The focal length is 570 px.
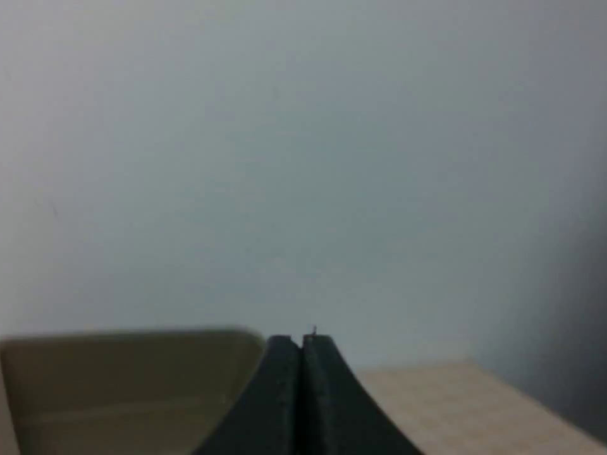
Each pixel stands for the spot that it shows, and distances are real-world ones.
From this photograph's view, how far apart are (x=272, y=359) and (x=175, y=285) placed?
54.2cm

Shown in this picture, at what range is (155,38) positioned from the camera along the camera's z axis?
0.516 m

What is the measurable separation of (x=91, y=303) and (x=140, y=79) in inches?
9.14

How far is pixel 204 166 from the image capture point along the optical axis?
58.8 cm

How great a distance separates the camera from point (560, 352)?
1111mm

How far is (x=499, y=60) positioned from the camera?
741 millimetres

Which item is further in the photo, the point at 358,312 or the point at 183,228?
the point at 358,312

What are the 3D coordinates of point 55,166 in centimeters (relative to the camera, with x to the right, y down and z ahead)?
(-22.4, -5.5, 51.5)

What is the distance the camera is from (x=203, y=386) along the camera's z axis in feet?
2.189

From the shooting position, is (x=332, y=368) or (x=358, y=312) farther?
(x=358, y=312)

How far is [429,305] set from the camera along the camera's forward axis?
33.79 inches

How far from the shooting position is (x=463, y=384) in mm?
890

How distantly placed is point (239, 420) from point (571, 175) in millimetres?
937

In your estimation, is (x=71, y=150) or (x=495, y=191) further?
(x=495, y=191)

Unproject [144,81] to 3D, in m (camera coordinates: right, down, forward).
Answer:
(-0.147, -0.134, 0.526)

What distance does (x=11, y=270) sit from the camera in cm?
53.1

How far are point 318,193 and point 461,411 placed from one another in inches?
15.00

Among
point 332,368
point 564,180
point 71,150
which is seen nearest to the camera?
point 332,368

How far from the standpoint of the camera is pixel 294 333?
739 mm

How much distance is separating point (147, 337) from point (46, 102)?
10.32 inches

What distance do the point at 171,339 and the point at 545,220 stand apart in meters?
0.623

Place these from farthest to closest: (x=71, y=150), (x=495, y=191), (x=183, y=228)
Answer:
1. (x=495, y=191)
2. (x=183, y=228)
3. (x=71, y=150)

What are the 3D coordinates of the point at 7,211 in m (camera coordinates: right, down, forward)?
(-0.267, -0.015, 0.511)
